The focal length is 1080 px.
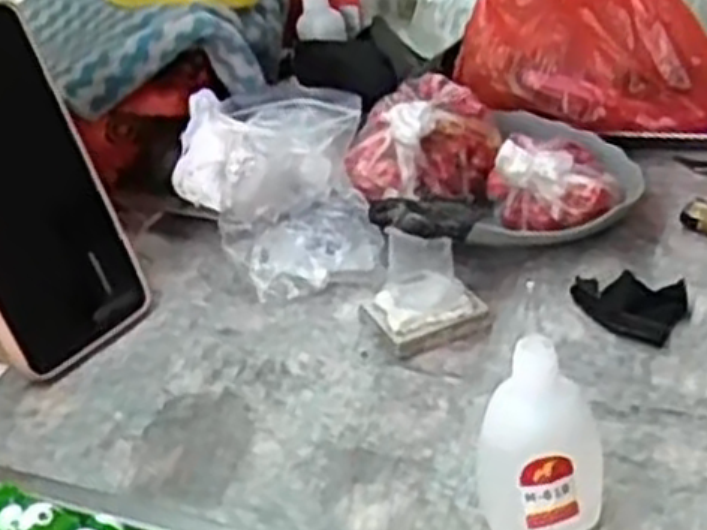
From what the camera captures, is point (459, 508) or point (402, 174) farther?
point (402, 174)

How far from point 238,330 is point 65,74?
6.92 inches

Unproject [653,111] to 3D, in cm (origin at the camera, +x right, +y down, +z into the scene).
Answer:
(16.9, -8.6, 59.8)

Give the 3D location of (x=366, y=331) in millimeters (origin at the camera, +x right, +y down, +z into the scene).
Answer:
(6, 31, 506)

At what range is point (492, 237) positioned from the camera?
539mm

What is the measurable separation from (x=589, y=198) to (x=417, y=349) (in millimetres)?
126

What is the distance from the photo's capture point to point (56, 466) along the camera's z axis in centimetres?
45.3

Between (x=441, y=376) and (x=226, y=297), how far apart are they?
0.412 ft

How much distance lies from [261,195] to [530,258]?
142 millimetres

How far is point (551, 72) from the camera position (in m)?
0.60

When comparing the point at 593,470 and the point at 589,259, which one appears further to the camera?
the point at 589,259

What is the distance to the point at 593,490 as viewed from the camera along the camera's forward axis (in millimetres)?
386

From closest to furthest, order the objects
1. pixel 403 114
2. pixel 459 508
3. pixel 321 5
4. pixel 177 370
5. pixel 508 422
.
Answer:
pixel 508 422, pixel 459 508, pixel 177 370, pixel 403 114, pixel 321 5

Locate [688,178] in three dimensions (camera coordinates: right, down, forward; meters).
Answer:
(0.185, -0.048, 0.590)

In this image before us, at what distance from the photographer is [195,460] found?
1.464ft

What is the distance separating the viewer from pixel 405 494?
1.377 feet

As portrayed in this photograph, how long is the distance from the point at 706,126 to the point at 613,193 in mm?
93

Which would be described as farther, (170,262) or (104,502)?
(170,262)

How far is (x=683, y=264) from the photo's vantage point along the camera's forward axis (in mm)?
528

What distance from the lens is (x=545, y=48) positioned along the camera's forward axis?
0.60 meters

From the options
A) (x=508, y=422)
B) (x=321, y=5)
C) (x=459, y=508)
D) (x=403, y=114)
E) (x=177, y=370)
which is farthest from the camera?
(x=321, y=5)

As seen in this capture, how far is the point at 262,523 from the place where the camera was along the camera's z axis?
0.41 metres

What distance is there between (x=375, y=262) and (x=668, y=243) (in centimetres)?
15.0
